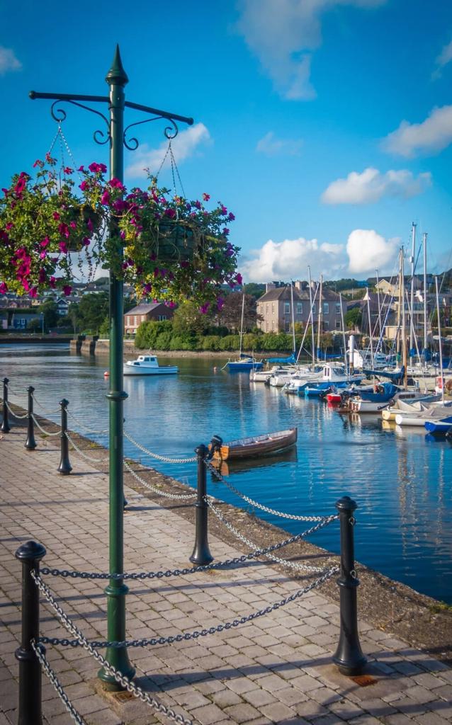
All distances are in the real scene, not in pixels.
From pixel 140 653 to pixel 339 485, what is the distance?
1569 cm

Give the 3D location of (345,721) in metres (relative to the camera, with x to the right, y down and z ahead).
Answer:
(0.82, 2.46, 4.39)

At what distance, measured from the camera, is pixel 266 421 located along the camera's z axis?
35.6 meters

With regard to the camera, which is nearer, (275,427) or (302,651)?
(302,651)

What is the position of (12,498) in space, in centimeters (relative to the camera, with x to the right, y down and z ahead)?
(-356, 226, 1066)

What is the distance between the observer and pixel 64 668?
5.16 meters

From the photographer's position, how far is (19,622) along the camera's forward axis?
19.5 feet

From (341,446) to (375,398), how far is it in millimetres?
13072

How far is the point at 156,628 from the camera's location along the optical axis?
5.86 metres

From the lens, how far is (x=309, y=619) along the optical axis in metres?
6.05

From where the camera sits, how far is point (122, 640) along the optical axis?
5.10 meters

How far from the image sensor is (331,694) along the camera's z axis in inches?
187

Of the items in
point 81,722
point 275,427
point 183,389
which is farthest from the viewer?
point 183,389

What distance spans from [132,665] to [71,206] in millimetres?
3667

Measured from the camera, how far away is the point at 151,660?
5.30m

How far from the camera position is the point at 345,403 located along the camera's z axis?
41.3 m

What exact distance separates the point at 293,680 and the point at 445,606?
2.19 meters

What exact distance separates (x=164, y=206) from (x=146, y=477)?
8136mm

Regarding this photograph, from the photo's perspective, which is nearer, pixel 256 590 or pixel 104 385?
pixel 256 590

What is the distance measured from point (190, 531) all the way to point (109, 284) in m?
4.70

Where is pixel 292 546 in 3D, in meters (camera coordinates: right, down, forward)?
(0.87, 2.38, 8.28)

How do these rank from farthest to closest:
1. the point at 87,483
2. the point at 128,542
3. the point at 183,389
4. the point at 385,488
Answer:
the point at 183,389
the point at 385,488
the point at 87,483
the point at 128,542

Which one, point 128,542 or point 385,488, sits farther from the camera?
point 385,488
